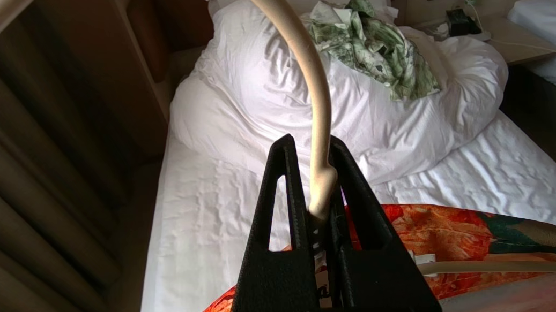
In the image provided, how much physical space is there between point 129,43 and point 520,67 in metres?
1.892

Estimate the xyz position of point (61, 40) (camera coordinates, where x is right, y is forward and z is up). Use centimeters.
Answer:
(-109.4, 173.8, 58.2)

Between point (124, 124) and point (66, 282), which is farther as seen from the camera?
point (124, 124)

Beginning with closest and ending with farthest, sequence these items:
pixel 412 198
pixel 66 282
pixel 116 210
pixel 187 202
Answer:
pixel 412 198, pixel 187 202, pixel 66 282, pixel 116 210

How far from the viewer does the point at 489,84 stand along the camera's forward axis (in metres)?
1.079

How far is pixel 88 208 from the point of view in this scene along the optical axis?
67.40 inches

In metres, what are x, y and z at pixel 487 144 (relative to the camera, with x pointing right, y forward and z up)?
(0.624, 1.036, 0.035)

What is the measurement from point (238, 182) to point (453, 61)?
0.834m

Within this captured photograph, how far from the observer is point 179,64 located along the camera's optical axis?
1658 mm

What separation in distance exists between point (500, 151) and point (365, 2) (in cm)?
60.0

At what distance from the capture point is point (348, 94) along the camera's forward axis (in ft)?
3.011

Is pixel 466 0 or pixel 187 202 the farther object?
pixel 466 0

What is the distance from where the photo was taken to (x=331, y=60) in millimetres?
924

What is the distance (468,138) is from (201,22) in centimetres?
124.2

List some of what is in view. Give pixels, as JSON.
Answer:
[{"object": "hanger", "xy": [308, 70]}]

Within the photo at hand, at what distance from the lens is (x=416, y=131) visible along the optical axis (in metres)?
0.956

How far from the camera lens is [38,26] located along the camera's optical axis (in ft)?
5.563

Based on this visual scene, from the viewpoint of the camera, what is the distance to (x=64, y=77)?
1.834m
